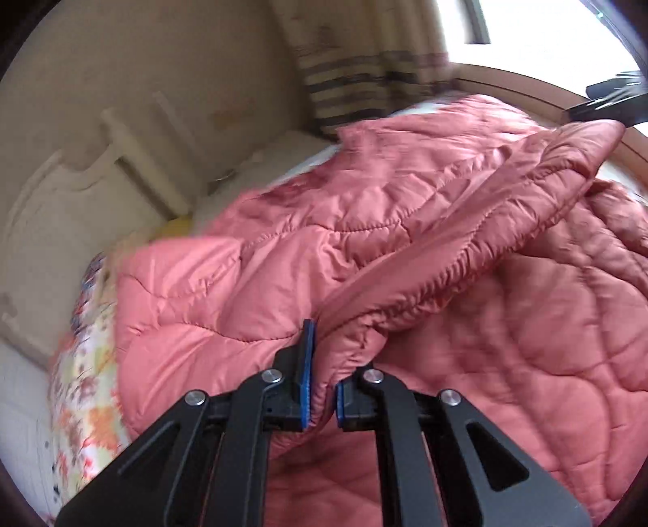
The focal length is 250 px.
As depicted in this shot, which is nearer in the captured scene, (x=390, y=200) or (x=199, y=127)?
(x=390, y=200)

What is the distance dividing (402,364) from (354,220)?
9.2 cm

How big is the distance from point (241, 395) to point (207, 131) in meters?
1.016

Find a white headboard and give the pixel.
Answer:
(60, 211)

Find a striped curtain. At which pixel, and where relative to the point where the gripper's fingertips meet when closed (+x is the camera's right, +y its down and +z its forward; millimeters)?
[357, 77], offset (103, -603, 454)

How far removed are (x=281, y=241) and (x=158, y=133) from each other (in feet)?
3.071

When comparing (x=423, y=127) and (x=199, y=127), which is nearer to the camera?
(x=423, y=127)

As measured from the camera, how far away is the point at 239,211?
28.2 cm

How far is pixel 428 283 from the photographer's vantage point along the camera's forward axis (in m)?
0.083

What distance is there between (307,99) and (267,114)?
0.183 metres

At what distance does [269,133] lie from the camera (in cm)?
91.3

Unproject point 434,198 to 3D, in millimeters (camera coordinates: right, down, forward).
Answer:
(75, -47, 152)

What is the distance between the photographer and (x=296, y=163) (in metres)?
0.703

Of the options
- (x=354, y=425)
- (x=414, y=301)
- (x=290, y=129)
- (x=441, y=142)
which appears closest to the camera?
(x=354, y=425)

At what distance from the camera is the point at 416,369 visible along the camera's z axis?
0.119 metres

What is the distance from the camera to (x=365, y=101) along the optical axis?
638 mm

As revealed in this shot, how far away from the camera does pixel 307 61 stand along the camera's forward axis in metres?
0.581

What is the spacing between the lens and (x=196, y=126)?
0.761m

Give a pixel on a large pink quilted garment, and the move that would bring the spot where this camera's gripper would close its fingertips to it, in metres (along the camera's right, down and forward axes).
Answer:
[364,243], offset (0.025, -0.050, 0.014)

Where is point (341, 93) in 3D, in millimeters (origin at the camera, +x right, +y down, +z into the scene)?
(57, -533, 631)
